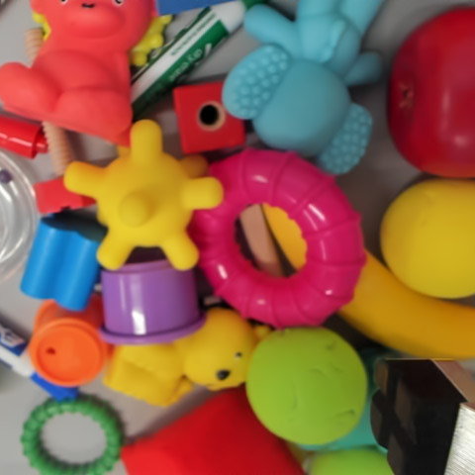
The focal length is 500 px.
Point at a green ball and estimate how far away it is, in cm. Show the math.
Location: (307, 381)
Edge pixels: (246, 385), (366, 385)
Apparent size = 366 - 246 = 120 px
Physical size: about 5.9 cm
Depth = focal length * physical size / apparent size = 500 * 5.9 / 120 = 24.6 cm
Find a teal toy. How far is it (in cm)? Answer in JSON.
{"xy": [290, 86], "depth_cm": 22.6}
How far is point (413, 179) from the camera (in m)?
0.277
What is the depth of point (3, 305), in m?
0.298
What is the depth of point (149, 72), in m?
0.244
